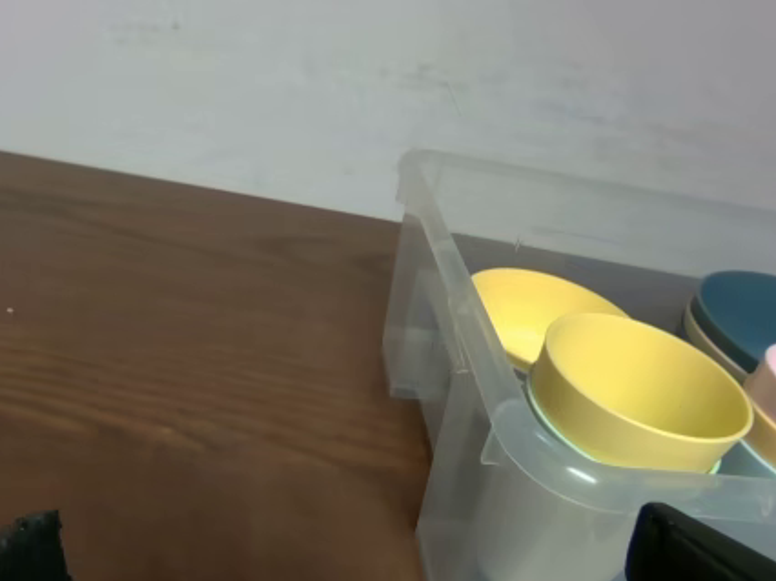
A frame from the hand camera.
Fingertips to the yellow bowl at (636, 397): how far?
a) 38.8 cm b) 27.1 cm c) 18.9 cm d) 13.2 cm
c
